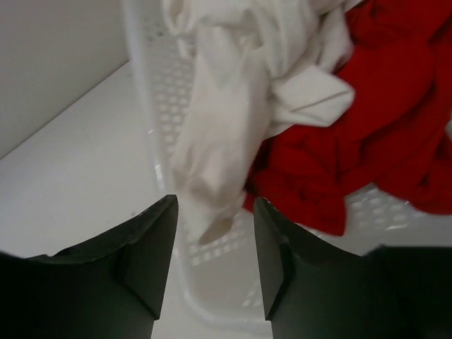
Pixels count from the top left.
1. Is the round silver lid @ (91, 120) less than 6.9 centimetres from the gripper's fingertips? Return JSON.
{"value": null}
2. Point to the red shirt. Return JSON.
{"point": [381, 134]}
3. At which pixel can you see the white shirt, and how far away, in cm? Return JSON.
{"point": [233, 106], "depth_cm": 23.8}
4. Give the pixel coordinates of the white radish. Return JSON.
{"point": null}
